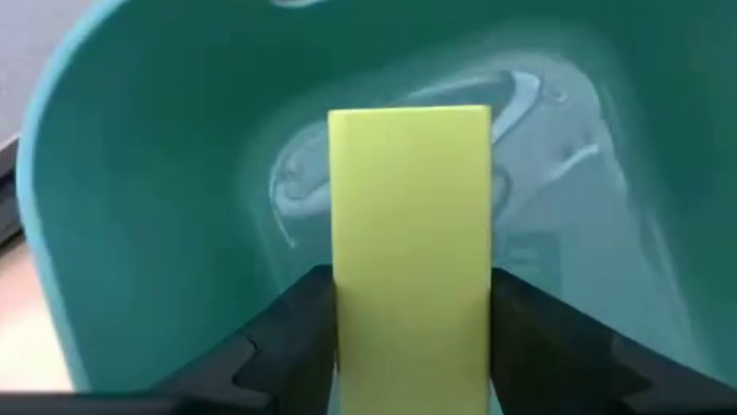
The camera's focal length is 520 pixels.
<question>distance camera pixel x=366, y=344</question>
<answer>about 9.5 centimetres</answer>
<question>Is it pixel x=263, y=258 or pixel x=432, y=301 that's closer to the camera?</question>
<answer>pixel x=432, y=301</answer>
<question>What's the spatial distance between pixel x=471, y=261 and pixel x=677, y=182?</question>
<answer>about 8.6 centimetres</answer>
